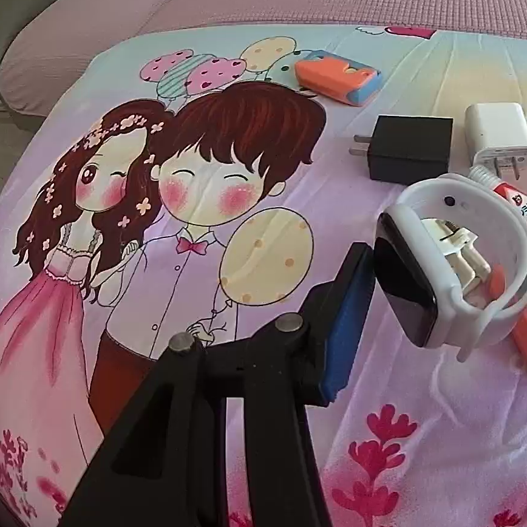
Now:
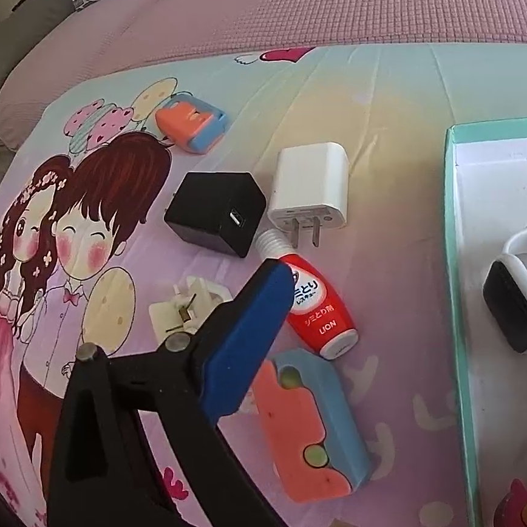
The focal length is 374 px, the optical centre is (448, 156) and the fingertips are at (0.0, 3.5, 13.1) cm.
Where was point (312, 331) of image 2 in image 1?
out of view
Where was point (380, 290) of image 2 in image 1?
out of view
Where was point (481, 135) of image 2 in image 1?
out of view
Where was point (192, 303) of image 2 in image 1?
[450, 219]
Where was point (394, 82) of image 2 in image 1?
out of view
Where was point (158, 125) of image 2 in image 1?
[299, 76]
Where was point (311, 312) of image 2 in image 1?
out of view
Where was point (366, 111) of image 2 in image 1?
[515, 85]
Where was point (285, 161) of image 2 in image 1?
[481, 112]
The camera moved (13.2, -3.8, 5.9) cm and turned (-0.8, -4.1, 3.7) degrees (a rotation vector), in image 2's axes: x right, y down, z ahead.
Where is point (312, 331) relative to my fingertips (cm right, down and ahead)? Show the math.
Same point in image 1: out of view, so can't triangulate
Estimated depth ≈ 14.2 cm
Right of the camera ≈ -5.9 cm
Down from the camera ≈ 7.6 cm
Offset = (right, down, depth) - fingertips = (-5.9, 7.6, 14.2) - (0.0, 3.5, 13.1) = (-5.9, 4.1, 1.1) cm
If I closed now, would that point be between the fingertips? no
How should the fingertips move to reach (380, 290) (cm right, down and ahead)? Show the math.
Same point in image 1: out of view, so can't triangulate
Estimated depth ≈ 17.3 cm
Right of the camera ≈ -3.3 cm
Down from the camera ≈ 6.5 cm
Offset = (right, down, depth) - fingertips = (-3.3, 6.5, 17.3) - (0.0, 3.5, 13.1) = (-3.3, 3.0, 4.2) cm
If I closed now, would that point be between the fingertips? no
